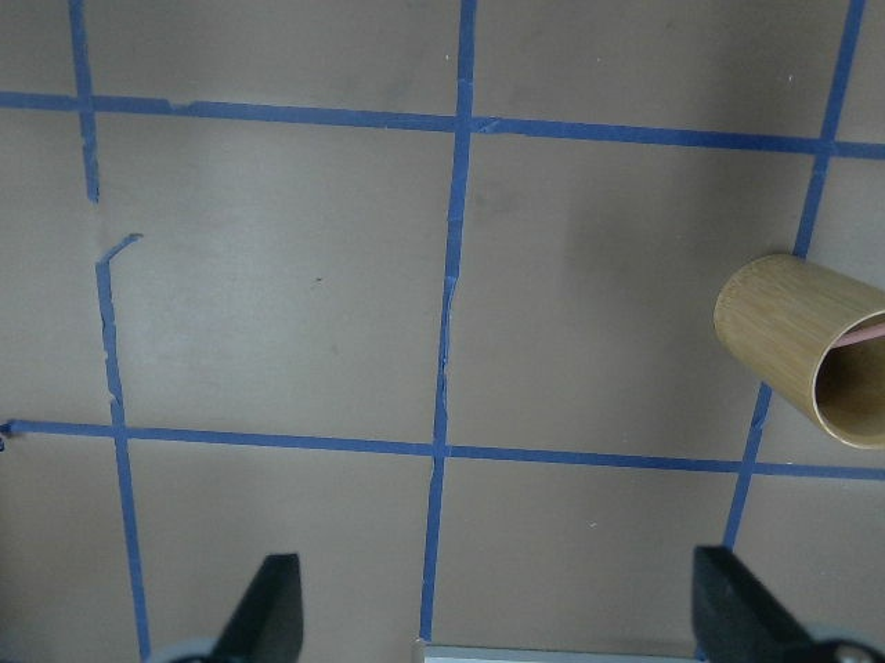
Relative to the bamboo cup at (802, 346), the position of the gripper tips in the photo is lower.
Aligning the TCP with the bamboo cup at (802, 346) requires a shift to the right.
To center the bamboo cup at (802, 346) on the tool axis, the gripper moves 17.9 centimeters to the right and 2.9 centimeters up.
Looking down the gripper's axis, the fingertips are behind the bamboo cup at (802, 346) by 18.9 centimeters.
